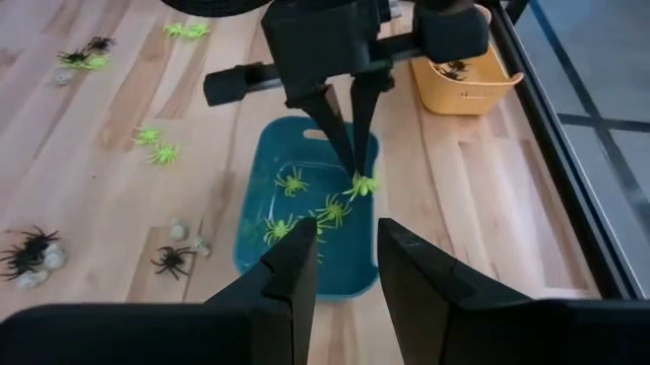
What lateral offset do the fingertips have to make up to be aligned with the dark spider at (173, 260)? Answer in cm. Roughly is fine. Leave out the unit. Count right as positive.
-14
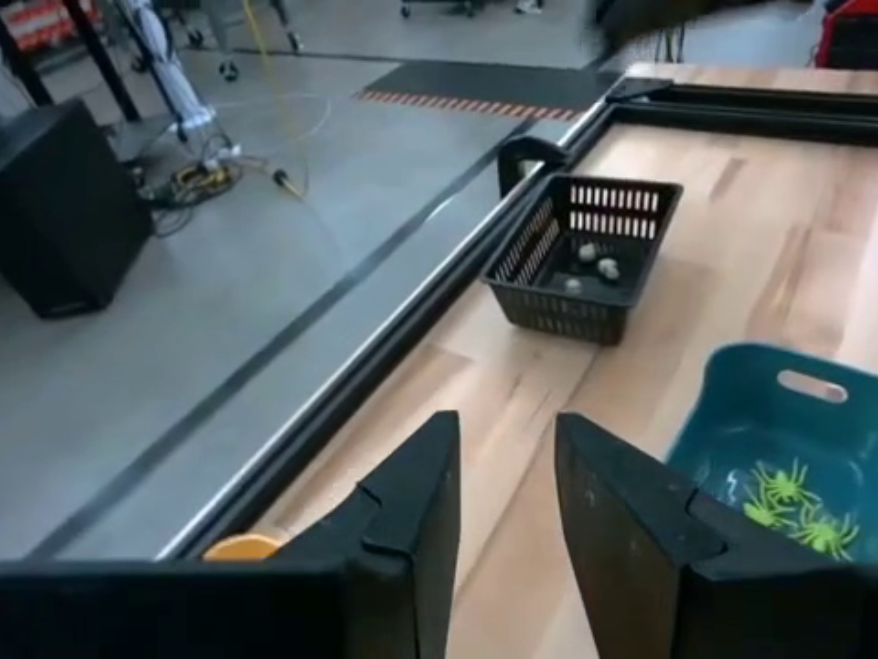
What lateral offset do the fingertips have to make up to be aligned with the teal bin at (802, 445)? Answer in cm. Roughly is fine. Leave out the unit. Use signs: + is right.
+19
